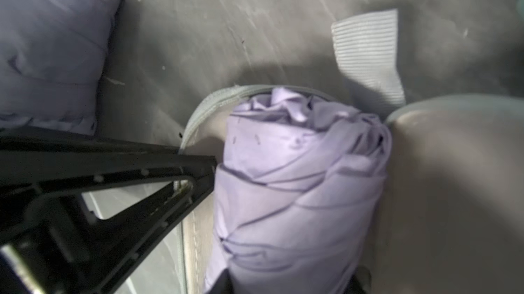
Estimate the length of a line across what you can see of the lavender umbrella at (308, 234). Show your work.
Actual span ≈ 5.4 cm
Edges: (214, 216), (362, 245)
Span in the image = √((362 - 214)² + (245 - 216)²) = 151 px
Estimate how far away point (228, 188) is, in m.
0.083
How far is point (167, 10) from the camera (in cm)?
13.2
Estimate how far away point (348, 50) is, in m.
0.103
